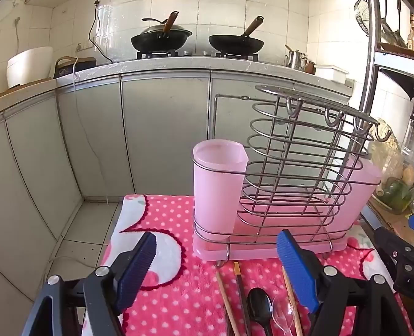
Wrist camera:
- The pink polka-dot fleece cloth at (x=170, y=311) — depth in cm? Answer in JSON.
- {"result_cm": 18.6}
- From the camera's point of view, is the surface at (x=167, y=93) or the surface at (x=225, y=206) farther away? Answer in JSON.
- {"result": "surface at (x=167, y=93)"}
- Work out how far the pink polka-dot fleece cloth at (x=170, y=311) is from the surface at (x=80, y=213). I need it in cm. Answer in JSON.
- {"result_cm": 104.8}
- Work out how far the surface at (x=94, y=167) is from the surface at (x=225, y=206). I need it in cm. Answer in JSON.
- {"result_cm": 93.4}
